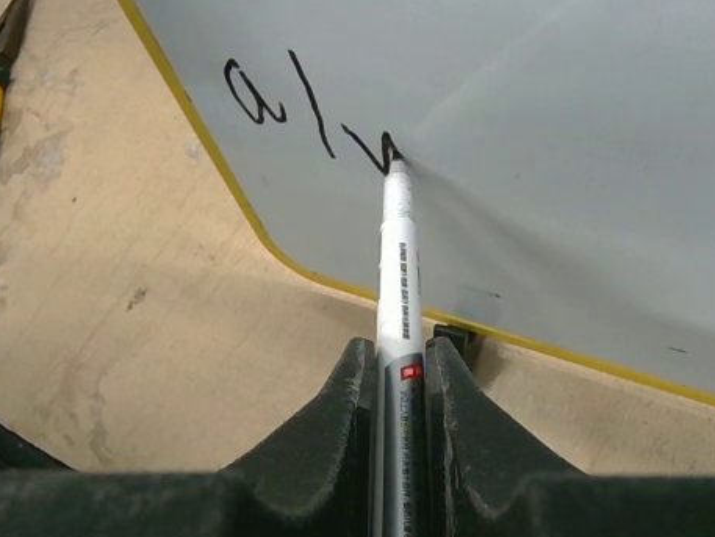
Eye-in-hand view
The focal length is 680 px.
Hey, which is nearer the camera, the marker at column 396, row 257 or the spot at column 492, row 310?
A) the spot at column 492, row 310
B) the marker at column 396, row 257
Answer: B)
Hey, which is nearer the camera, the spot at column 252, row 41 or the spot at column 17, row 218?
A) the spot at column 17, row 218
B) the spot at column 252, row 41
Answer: B)
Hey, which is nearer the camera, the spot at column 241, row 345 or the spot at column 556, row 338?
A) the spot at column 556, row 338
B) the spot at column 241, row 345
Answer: A)
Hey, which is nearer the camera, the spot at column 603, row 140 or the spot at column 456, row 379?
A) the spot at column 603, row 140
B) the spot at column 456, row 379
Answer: B)
